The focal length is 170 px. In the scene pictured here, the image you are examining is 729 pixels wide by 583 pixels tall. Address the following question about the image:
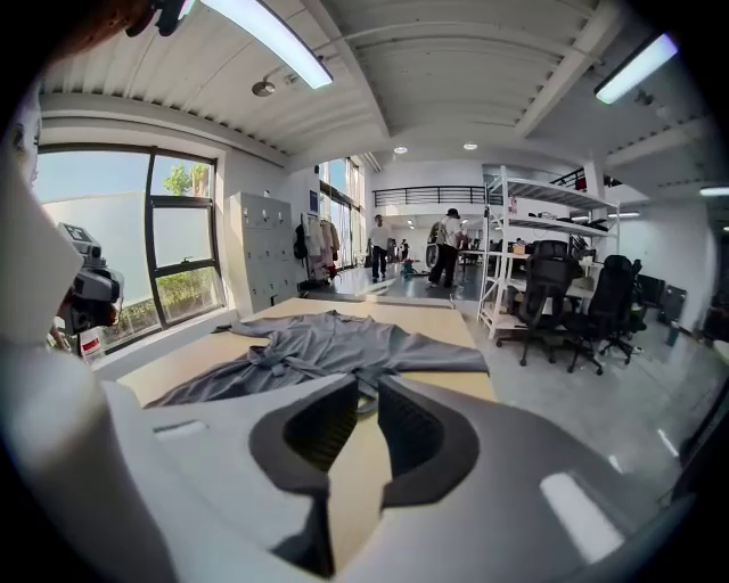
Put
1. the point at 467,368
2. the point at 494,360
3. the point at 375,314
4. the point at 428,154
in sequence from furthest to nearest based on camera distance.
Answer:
the point at 428,154 → the point at 494,360 → the point at 375,314 → the point at 467,368

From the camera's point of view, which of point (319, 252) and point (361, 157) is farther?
point (361, 157)

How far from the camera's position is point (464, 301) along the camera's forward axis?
2.45m

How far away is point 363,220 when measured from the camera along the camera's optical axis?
250.94 inches

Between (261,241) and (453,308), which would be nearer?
(261,241)

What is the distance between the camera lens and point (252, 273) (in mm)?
1908

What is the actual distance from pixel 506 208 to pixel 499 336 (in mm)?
1500

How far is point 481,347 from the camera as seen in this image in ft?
5.38

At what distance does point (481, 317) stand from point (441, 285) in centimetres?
129.8

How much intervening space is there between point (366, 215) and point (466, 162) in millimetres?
4683

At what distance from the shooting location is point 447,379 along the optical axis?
1.197 feet

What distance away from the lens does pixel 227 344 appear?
525 mm

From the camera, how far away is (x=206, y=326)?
5.578 feet

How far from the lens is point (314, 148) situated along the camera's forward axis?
93.54 inches

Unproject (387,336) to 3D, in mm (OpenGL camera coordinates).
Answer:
(73, -150, -555)

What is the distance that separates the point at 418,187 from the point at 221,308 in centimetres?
726.2

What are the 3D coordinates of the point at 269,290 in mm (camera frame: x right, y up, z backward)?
(-1323, 5, -2184)

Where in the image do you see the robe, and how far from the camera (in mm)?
(330, 343), 533 mm
